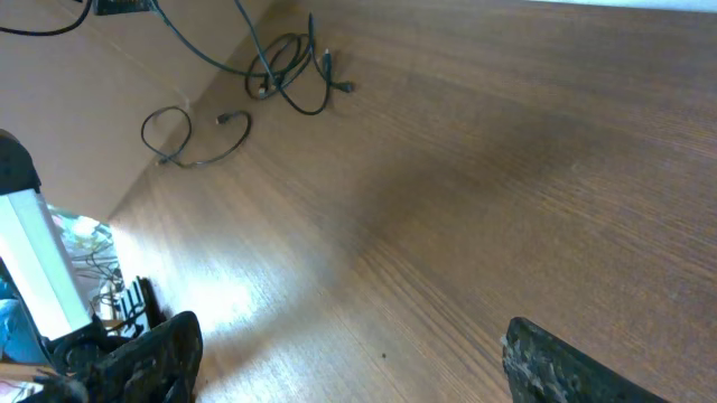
[request] Which has the larger depth value, point (x=275, y=162) or point (x=504, y=331)?
[reply] point (x=275, y=162)
[request] Point (x=278, y=132): less than 30 cm from camera? True or false?
[reply] false
[request] Check whether the distance from the camera to point (x=453, y=209) exceeds 20 cm. True or false?
[reply] true
